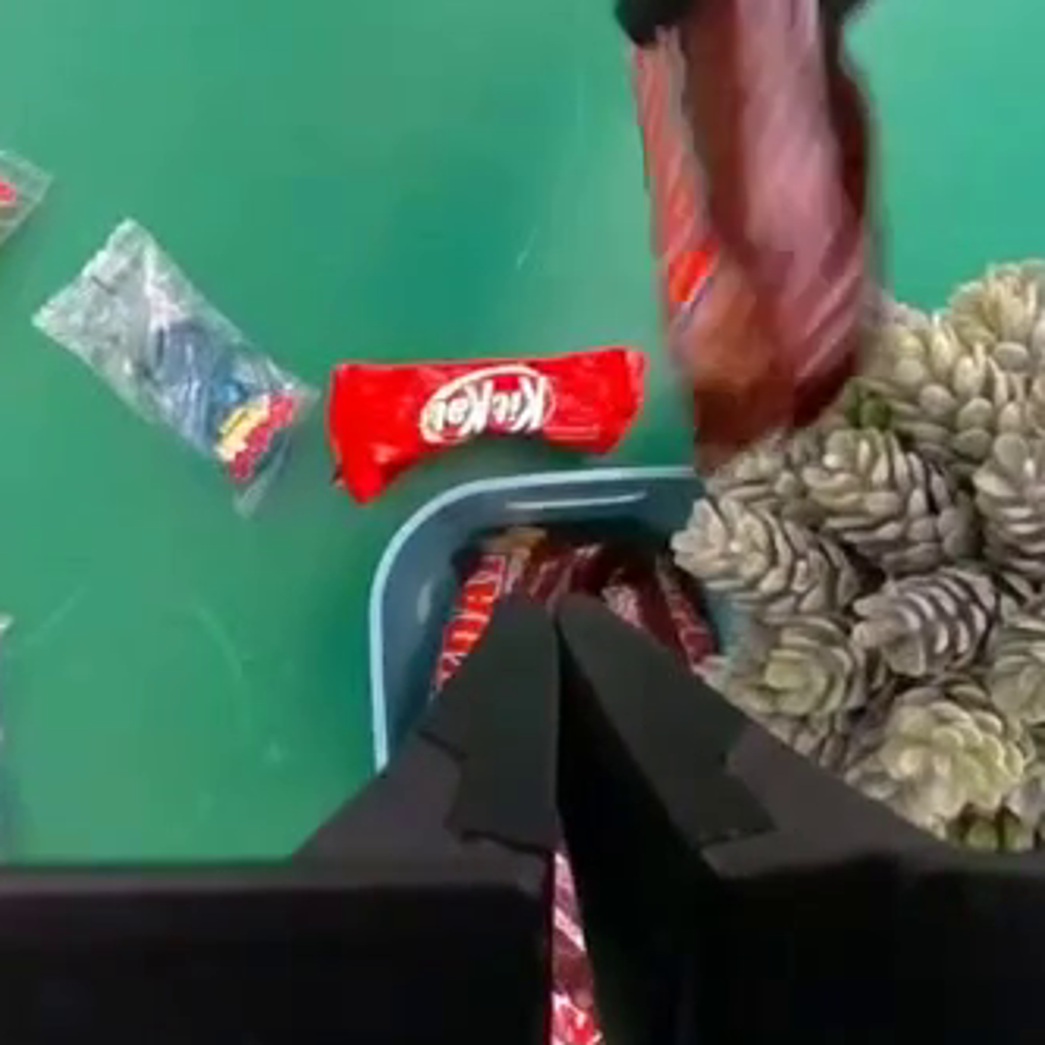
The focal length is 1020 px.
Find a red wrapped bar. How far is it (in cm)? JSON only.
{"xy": [484, 403], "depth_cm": 25.8}
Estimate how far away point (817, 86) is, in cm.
13.1
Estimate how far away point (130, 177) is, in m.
0.276
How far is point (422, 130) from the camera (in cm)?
29.0
